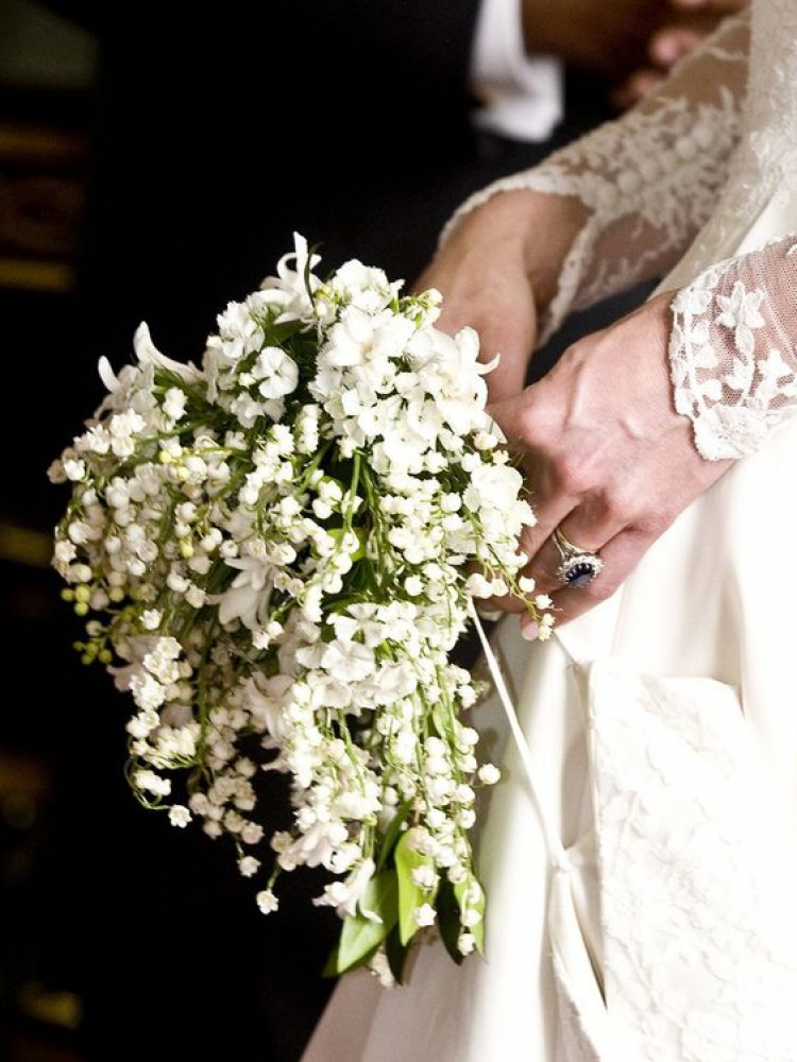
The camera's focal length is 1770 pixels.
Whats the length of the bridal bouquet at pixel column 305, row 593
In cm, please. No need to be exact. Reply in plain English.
The length of the bridal bouquet at pixel column 305, row 593 is about 27 centimeters.
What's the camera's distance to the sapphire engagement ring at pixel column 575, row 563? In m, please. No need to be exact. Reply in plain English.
The distance from the camera to the sapphire engagement ring at pixel column 575, row 563 is 0.72 meters.
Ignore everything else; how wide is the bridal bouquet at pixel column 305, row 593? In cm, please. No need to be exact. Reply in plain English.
For the bridal bouquet at pixel column 305, row 593, the width is 17 centimeters.
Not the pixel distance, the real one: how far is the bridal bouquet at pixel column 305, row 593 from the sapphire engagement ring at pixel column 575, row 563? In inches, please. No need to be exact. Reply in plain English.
Between the bridal bouquet at pixel column 305, row 593 and the sapphire engagement ring at pixel column 575, row 563, the distance is 5 inches.
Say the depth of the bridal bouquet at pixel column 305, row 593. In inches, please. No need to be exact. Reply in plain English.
Along the camera's viewing axis, the bridal bouquet at pixel column 305, row 593 is 25 inches out.
